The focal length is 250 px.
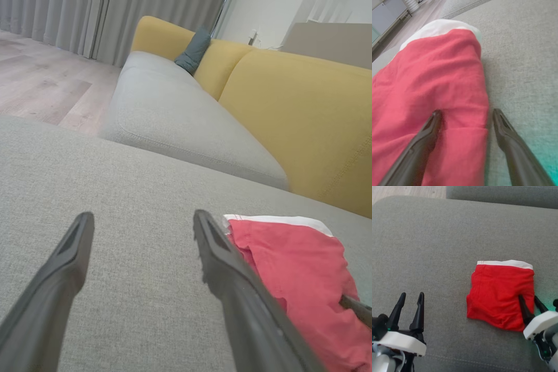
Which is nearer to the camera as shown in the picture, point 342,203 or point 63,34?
point 342,203

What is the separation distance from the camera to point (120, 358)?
0.162 metres

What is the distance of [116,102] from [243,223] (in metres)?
0.710

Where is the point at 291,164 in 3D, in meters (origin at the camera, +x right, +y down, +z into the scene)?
(0.334, -0.066, 0.882)

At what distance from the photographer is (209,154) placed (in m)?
0.695

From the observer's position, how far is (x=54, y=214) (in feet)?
0.774

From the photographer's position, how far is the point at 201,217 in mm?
101

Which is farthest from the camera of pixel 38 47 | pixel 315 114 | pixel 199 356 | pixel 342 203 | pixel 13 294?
pixel 38 47

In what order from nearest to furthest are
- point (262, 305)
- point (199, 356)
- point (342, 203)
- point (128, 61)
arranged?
point (262, 305) < point (199, 356) < point (342, 203) < point (128, 61)

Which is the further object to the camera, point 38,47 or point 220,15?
point 220,15

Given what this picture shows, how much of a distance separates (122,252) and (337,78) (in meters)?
0.893

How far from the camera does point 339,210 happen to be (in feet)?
1.972

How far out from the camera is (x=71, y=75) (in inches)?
87.13

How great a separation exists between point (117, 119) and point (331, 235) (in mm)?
564

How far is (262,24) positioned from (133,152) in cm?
222.8

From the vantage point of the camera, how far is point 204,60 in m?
2.206

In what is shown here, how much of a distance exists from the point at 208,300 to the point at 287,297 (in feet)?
0.211

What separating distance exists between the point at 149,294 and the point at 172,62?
8.686 feet

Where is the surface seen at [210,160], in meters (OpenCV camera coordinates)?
(0.063, -0.067, 0.702)

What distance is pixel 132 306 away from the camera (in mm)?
194

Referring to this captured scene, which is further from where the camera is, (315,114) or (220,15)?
(220,15)

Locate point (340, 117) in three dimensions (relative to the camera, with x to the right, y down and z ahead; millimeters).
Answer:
(418, -187, 766)

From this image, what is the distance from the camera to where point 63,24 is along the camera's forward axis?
309.9 cm
